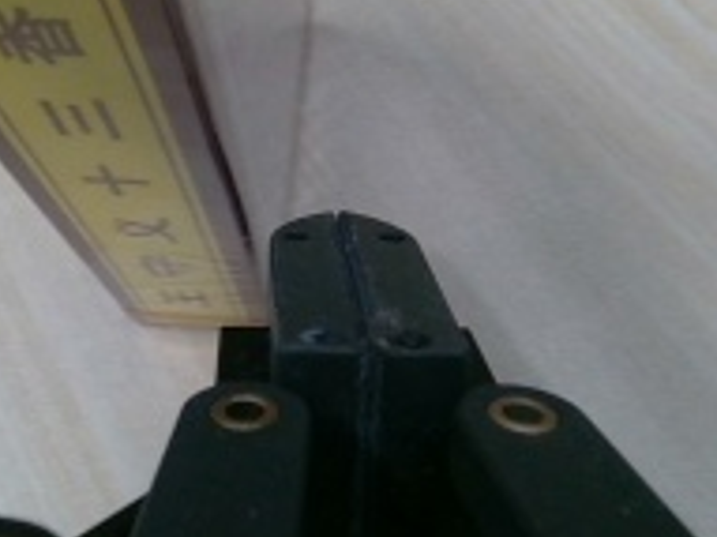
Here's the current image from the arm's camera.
What is the depth value of the spot at pixel (x=133, y=306), in cm? -> The depth is 11.6 centimetres.
What's the camera's distance to the box @ (x=28, y=31), in cm? -> Approximately 5.6 centimetres.
Estimate how far the spot at pixel (x=133, y=306) lies from the box @ (x=28, y=31) in the physical scene. In cm, please. -> Best guess: 6.5 centimetres.
What distance separates the spot at pixel (x=106, y=501) from the camera, in cm? -> Maybe 11.8 centimetres.
Depth-wise, which is further back, the spot at pixel (x=613, y=294) or the spot at pixel (x=185, y=133)? -> The spot at pixel (x=613, y=294), it's more distant.
the depth at the spot at pixel (x=594, y=61), in cm? -> Its depth is about 14.4 centimetres.
Distance of the spot at pixel (x=602, y=170) from the lens, in cm? -> Estimated at 13.7 centimetres.
